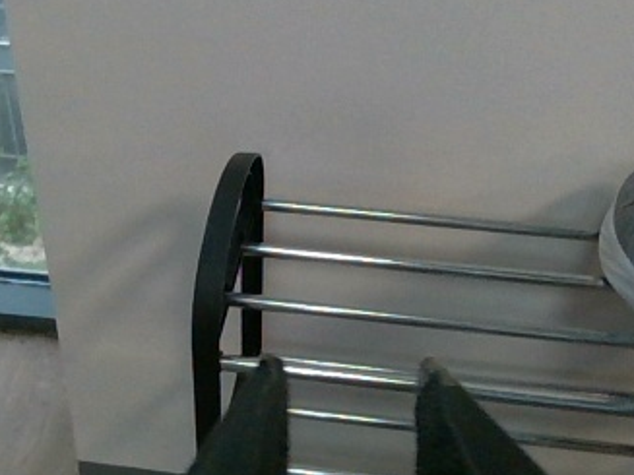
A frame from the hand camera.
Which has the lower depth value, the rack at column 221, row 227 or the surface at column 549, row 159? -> Looks like the rack at column 221, row 227.
